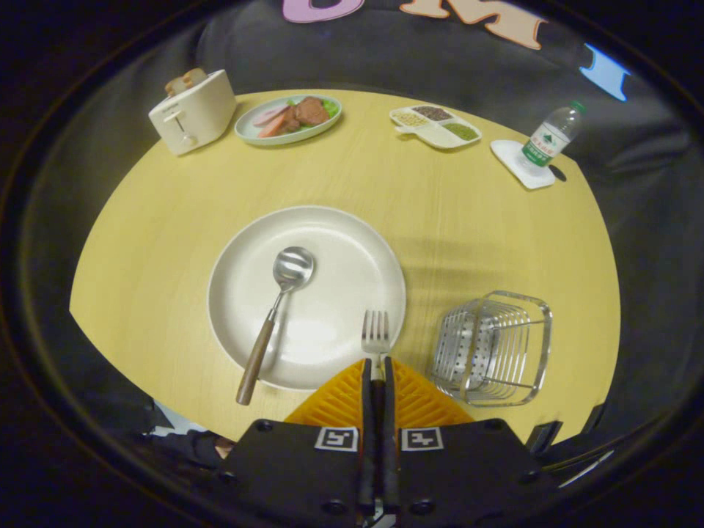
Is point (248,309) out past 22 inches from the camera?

No.

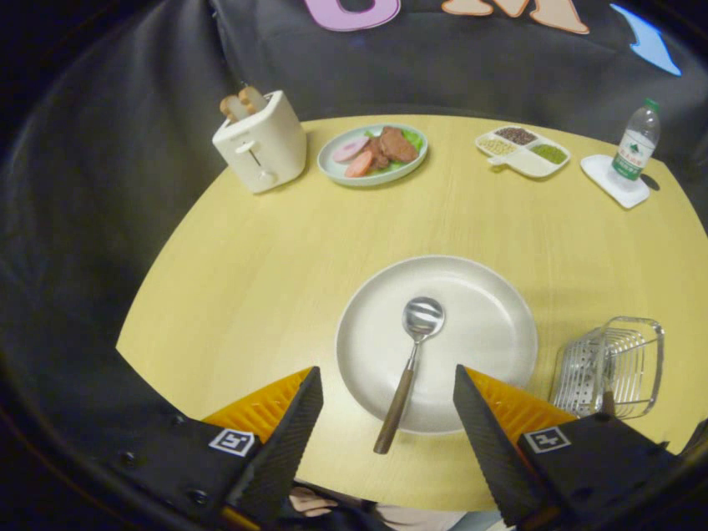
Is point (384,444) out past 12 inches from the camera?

No.

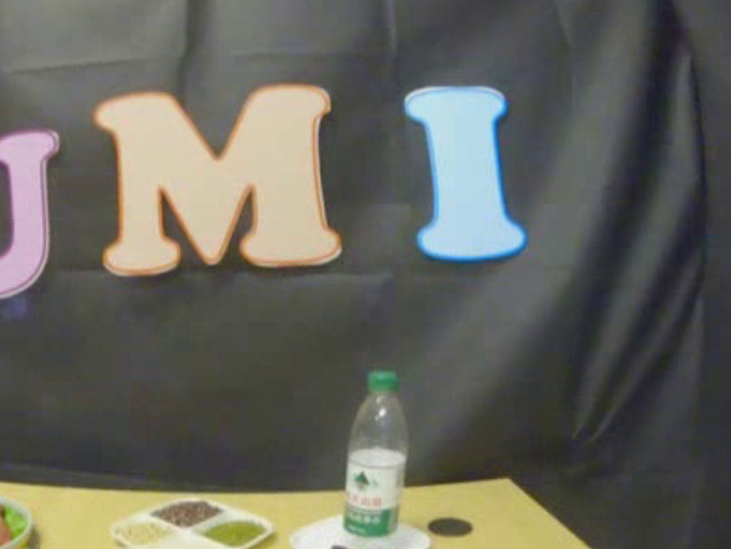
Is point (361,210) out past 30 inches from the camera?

Yes.

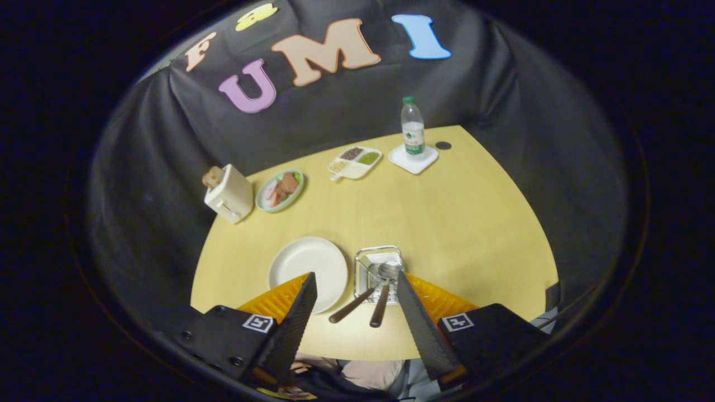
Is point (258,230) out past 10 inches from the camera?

Yes.

